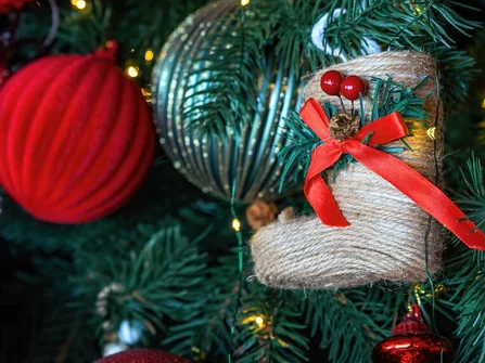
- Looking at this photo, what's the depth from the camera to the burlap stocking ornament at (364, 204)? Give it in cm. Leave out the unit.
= 44.2
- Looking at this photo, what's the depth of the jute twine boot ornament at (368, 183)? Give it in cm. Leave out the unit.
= 44.2
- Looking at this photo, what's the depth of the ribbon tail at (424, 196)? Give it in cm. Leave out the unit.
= 43.0
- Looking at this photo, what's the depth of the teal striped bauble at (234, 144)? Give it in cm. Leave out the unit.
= 52.1
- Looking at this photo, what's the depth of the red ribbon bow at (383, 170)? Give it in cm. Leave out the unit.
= 43.4
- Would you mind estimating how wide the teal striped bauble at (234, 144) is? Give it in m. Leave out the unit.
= 0.093
